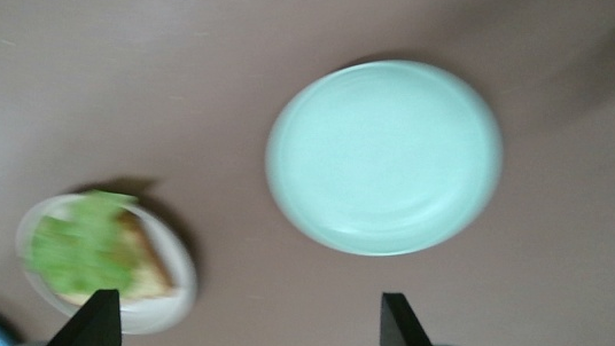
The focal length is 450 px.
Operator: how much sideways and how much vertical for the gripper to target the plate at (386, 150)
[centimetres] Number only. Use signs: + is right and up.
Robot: (10.8, 2.0)
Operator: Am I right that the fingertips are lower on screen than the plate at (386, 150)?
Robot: yes
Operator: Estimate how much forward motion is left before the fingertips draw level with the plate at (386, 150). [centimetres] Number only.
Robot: 25.9
